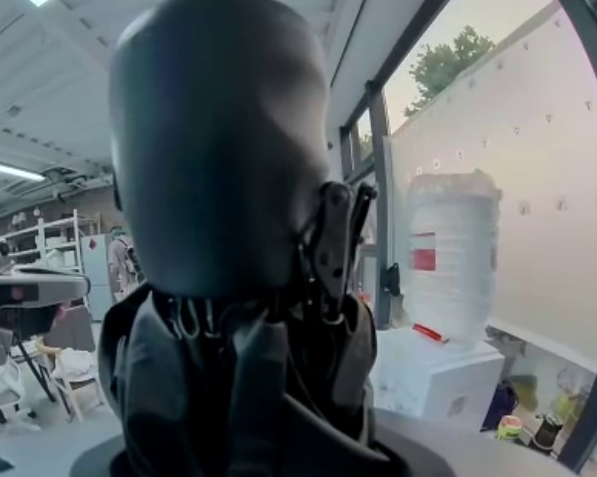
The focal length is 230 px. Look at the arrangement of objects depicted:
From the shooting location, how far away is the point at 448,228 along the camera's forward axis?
0.552 metres

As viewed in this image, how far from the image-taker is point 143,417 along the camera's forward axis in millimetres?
54

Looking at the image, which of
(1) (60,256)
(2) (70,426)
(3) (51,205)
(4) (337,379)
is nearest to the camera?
(4) (337,379)

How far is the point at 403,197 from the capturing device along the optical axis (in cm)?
175.9

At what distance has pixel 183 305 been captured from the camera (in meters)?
0.077

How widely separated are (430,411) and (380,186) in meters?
1.765

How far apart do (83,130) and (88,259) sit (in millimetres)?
2027

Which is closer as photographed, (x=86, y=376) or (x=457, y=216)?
(x=457, y=216)

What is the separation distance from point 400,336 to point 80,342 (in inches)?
77.09

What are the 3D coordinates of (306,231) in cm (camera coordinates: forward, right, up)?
(9.1, 0.3, 0.3)

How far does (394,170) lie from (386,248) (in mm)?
639

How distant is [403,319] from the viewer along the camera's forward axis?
174.2 centimetres

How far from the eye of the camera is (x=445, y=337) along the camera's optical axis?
551 mm

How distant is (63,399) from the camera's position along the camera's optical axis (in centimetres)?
87.7

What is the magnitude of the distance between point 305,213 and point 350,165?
3.015m

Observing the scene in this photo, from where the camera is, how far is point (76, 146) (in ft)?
8.344

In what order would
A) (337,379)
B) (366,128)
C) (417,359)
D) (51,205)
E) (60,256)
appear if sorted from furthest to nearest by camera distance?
(51,205) → (60,256) → (366,128) → (417,359) → (337,379)

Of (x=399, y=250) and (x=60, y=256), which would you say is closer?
(x=399, y=250)

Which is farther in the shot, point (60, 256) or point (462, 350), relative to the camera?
point (60, 256)

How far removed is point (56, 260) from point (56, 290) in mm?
4768

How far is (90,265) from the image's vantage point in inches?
114.66

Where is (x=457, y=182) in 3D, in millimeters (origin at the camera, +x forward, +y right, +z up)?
(550, 398, 152)

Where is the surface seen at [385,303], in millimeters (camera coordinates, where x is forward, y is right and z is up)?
(1931, 764, -540)
